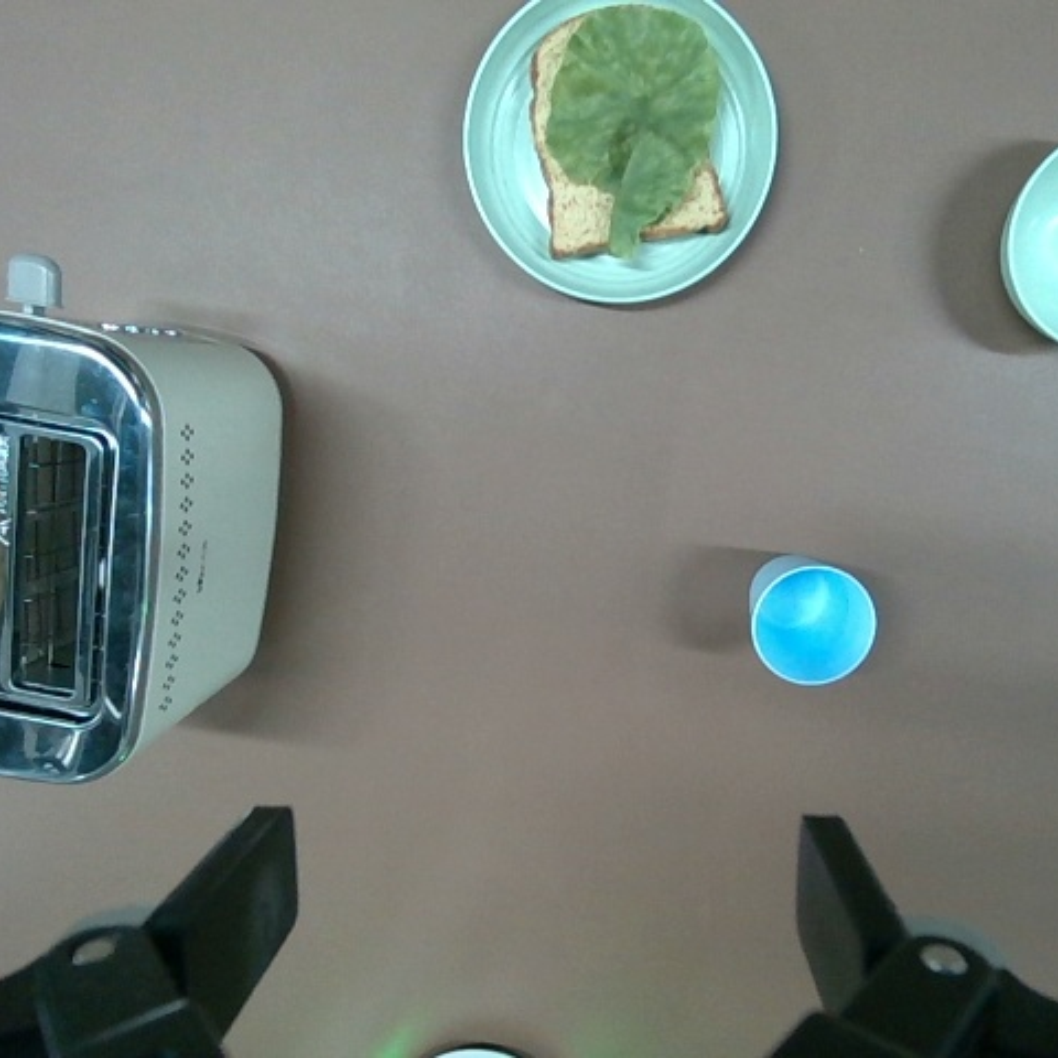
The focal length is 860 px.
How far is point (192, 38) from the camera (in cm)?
55.9
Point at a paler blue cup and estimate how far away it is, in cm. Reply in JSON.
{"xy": [812, 616], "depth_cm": 60.4}
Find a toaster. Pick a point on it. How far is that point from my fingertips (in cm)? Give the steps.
Where the fingertips would meet: at (548, 861), depth: about 16.4 cm
Toaster: at (126, 439), depth: about 43.3 cm
Ahead = object depth - fingertip depth = 43.3 - 16.4 = 26.9 cm
Right of the fingertips: about -23.2 cm
Down from the fingertips: about -11.3 cm
Straight-line distance = sqrt(ahead^2 + right^2 + down^2) = sqrt(26.9^2 + (-23.2)^2 + (-11.3)^2) = 37.3 cm
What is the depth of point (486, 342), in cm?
58.9
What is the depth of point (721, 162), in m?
0.551
